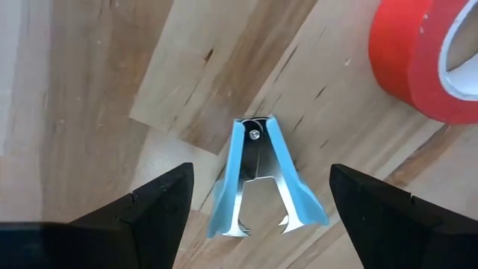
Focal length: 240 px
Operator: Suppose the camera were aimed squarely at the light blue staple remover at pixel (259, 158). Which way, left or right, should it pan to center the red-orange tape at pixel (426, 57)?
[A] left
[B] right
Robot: [B]
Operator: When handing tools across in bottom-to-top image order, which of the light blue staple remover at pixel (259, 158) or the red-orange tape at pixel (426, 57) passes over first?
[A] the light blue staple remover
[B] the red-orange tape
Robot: [A]
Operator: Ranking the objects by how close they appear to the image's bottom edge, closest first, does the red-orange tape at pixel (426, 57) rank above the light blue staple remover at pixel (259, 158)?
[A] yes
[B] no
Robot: [B]
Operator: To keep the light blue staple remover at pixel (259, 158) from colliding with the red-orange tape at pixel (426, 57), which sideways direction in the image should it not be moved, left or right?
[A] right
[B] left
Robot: [A]
